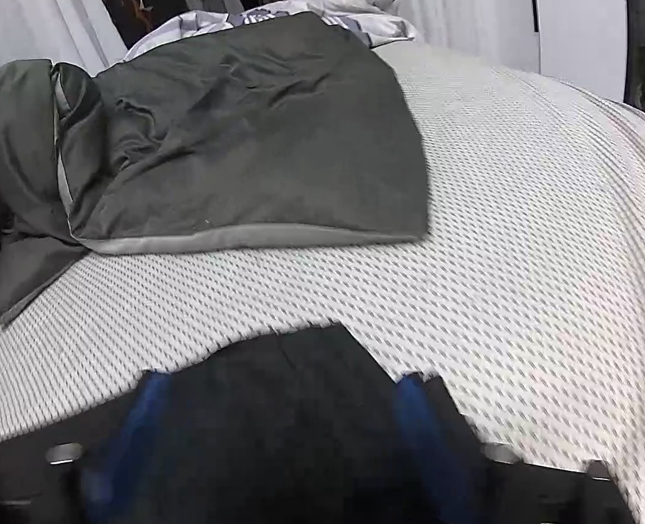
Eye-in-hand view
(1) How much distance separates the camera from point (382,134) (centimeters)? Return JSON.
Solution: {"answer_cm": 44.6}
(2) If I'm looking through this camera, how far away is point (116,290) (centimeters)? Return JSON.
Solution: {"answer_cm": 39.3}
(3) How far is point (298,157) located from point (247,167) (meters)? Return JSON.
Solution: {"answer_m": 0.060}
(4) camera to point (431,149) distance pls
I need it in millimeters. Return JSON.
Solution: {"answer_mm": 436}
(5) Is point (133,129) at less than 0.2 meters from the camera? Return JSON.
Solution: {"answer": false}
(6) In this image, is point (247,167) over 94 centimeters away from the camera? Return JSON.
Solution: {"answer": false}
